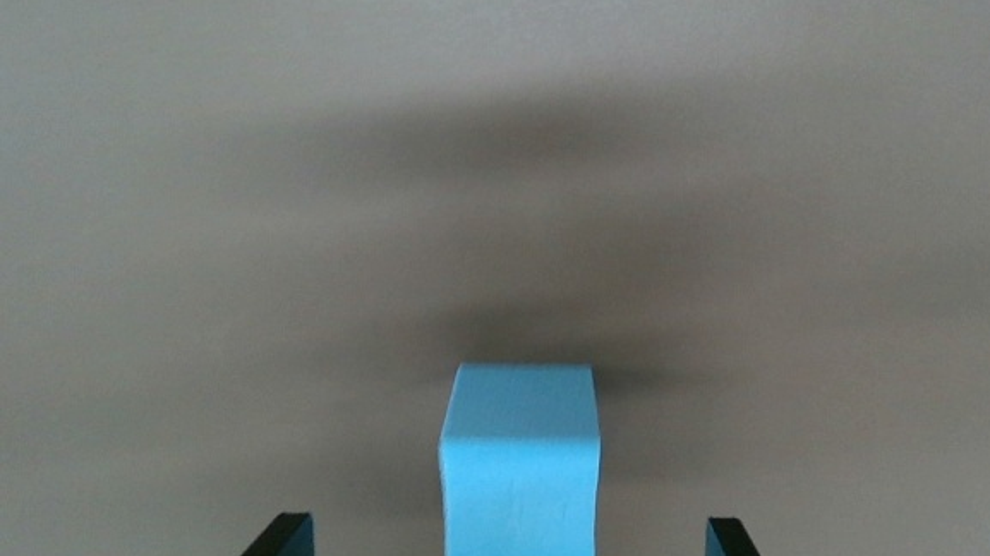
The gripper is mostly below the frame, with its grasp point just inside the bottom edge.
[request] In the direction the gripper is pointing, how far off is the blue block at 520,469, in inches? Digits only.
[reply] 3.3
